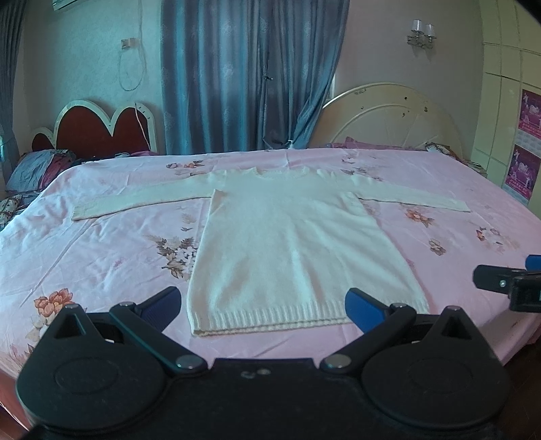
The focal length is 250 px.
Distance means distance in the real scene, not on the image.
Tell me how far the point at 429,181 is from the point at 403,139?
1600mm

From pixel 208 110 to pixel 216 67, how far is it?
1.129ft

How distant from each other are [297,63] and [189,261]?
181.2cm

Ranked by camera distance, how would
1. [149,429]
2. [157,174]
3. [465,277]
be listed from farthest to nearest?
[157,174] > [465,277] > [149,429]

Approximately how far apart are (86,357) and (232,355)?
9.56 inches

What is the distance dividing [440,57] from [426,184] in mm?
2104

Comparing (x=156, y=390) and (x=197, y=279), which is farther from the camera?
(x=197, y=279)

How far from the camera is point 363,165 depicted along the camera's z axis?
0.82m

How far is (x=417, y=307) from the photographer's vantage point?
1.015 feet

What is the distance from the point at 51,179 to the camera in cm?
132.3

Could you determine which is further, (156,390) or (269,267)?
(269,267)

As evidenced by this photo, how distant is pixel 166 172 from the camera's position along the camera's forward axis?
731mm

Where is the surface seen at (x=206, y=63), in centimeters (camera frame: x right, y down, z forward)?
(-42.5, -121.7, 151.9)

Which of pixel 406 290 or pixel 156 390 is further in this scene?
pixel 406 290

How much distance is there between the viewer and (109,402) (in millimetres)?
39

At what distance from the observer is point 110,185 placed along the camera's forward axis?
0.66 metres

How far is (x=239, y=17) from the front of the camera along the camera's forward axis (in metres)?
1.33

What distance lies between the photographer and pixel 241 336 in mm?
289

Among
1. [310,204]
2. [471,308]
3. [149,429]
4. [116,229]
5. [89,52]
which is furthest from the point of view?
[89,52]

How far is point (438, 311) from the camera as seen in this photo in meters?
0.31

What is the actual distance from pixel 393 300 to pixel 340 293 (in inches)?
3.24

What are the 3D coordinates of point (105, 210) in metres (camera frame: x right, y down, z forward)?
(-0.407, -0.052, 0.552)

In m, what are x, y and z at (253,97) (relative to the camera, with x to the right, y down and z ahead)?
(-0.081, -0.978, 1.690)
